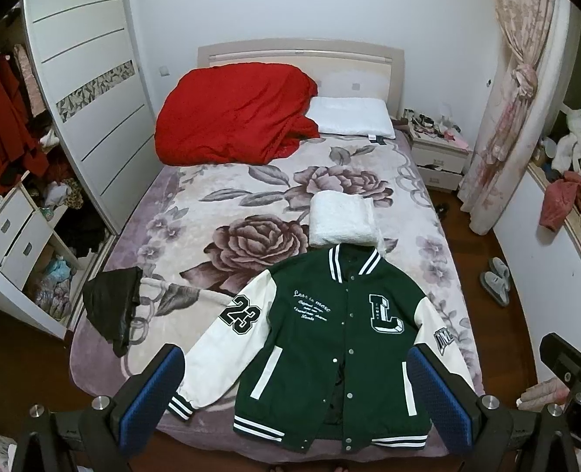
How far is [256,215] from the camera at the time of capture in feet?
3.339

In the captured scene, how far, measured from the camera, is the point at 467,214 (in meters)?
1.680

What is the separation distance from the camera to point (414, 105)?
1.635 meters

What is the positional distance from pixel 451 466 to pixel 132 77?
9.624 ft

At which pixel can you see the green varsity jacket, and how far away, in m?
[336, 345], 0.656 m

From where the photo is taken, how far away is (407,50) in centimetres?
134.5

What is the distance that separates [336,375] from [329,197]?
1.993 ft

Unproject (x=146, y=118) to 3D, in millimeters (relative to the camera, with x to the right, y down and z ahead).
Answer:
(-1115, -945, 1719)

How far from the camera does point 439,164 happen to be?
164.8cm

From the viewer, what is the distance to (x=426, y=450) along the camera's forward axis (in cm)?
47.6

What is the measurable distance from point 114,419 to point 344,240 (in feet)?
2.732

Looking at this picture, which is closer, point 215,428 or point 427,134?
point 215,428

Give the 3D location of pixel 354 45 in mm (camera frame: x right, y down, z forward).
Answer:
(390, -1242, 1360)

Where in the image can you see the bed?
[188, 215]

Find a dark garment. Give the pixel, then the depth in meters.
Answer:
[113,306], 0.718 meters

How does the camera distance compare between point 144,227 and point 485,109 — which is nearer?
point 144,227

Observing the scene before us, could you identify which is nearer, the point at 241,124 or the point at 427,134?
the point at 241,124

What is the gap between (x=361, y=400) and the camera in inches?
21.53

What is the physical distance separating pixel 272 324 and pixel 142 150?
69.35 inches

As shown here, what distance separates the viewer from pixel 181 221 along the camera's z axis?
1016 millimetres
